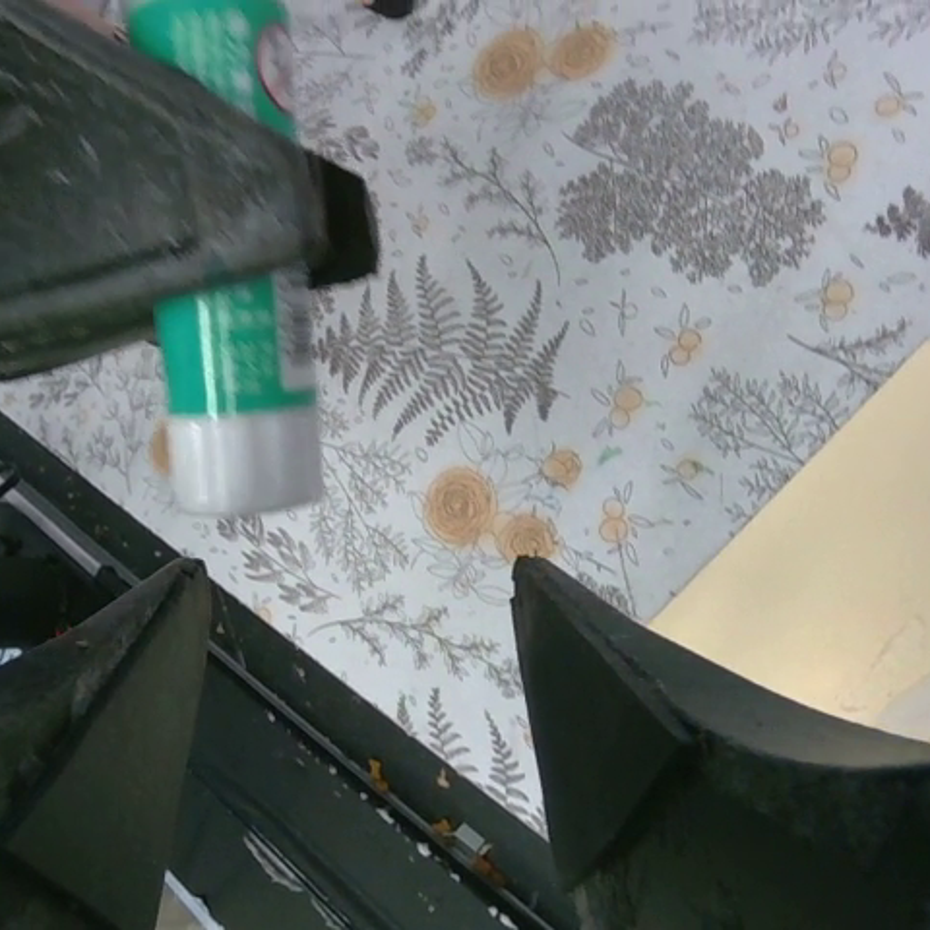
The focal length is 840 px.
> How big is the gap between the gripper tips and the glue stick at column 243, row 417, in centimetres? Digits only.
5.8
